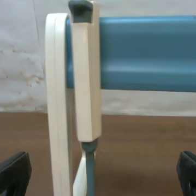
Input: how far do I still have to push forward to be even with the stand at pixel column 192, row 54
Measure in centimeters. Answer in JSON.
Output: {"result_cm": 8.6}
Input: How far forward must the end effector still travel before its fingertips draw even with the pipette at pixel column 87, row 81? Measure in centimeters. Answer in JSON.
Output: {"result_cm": 7.0}
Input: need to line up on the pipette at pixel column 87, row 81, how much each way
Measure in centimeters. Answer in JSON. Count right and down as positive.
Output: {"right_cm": -1.5, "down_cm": -1.4}
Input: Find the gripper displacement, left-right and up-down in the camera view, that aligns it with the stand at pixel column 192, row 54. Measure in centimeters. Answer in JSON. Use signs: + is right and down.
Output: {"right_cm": 7.7, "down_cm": -3.4}
